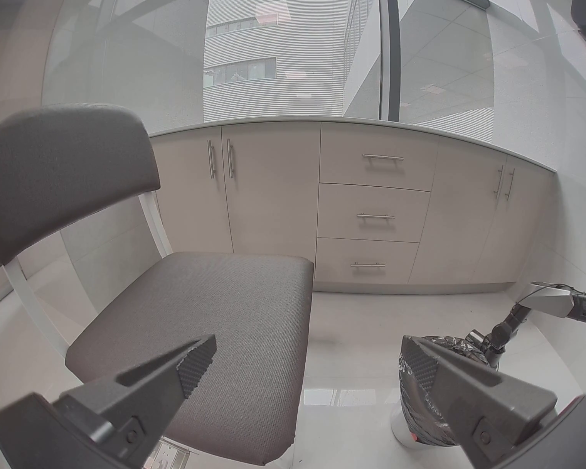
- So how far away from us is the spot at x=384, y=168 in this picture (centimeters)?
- Its depth is about 66.3 cm.
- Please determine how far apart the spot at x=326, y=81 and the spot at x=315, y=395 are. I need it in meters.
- Approximately 1.480 m.
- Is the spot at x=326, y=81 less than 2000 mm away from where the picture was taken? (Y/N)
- Y.
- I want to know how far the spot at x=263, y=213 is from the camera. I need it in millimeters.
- I'd estimate 797 mm.
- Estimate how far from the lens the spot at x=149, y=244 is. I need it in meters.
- It's about 0.844 m away.
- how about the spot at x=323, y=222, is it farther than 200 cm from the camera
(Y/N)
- N.
